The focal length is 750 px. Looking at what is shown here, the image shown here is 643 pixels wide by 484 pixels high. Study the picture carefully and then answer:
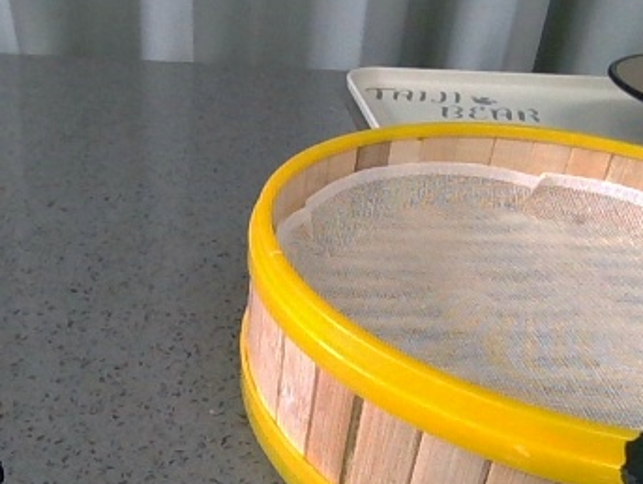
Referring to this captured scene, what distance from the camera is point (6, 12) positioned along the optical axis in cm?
64.6

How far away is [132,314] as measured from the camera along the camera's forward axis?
12.37 inches

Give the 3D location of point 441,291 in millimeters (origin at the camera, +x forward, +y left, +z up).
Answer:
(301, -47, -20)

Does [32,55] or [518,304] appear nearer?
[518,304]

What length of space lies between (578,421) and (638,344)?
119 mm

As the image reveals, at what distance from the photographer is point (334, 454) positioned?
0.214 meters

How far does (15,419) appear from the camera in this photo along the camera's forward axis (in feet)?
0.813

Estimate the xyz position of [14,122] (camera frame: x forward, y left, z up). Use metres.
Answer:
(0.514, 0.216, 0.084)

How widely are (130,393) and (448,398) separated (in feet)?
0.438

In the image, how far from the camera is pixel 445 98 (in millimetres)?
657

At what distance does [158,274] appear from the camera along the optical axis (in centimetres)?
34.6

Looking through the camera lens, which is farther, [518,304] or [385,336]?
[518,304]

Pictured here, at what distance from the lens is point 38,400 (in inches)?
10.16

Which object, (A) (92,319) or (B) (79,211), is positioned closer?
(A) (92,319)

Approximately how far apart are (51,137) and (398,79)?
0.317 m

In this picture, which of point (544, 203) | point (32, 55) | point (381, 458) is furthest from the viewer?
point (32, 55)

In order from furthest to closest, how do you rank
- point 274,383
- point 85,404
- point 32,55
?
point 32,55 > point 85,404 > point 274,383

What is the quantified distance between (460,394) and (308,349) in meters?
0.045

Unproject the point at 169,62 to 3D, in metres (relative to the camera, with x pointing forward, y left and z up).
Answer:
(0.687, 0.139, 0.163)

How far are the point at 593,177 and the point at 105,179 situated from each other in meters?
0.263

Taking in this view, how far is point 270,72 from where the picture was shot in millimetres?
690

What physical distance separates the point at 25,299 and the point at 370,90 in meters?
0.409

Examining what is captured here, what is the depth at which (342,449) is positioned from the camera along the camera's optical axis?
211 mm
